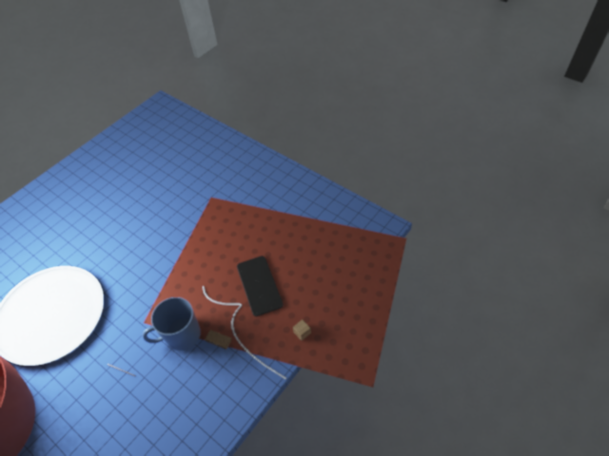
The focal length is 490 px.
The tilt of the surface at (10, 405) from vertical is 2°.
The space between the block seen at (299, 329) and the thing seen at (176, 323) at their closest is 20.5 centimetres.
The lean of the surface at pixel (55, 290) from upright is 90°.
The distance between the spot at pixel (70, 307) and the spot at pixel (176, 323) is 26.0 centimetres.
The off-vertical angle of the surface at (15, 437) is 9°.
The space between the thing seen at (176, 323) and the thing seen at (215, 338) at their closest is 1.7 centimetres.
